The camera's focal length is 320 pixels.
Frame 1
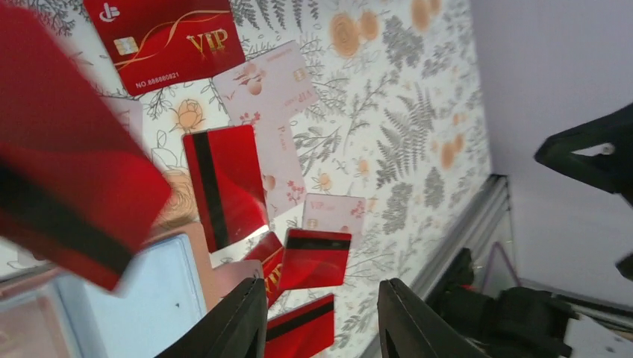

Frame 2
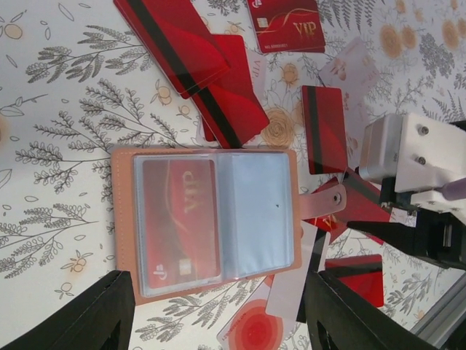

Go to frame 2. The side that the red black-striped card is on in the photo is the right.
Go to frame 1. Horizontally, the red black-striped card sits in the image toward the left.
